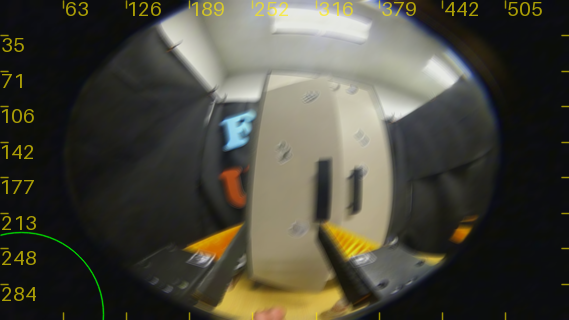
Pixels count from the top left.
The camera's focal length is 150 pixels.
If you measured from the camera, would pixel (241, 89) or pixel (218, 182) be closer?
Pixel (218, 182)
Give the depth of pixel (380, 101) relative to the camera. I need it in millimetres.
1542mm
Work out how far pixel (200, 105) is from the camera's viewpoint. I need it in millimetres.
842mm
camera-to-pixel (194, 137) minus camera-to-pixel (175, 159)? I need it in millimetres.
171mm
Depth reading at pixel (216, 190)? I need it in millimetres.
882mm
